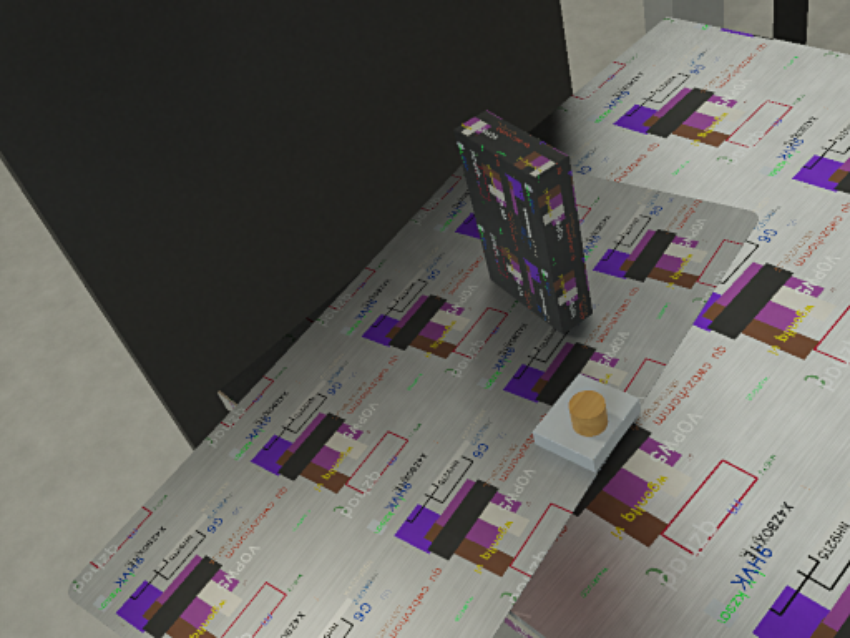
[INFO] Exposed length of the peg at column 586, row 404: 0.023 metres
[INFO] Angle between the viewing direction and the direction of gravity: 47°
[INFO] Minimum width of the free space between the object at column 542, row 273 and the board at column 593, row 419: 0.064 metres
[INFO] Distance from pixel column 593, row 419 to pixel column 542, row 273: 0.149 metres
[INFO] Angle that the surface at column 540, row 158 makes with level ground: 0°
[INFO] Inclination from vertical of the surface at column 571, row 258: 0°
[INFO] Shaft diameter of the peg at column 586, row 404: 0.029 metres
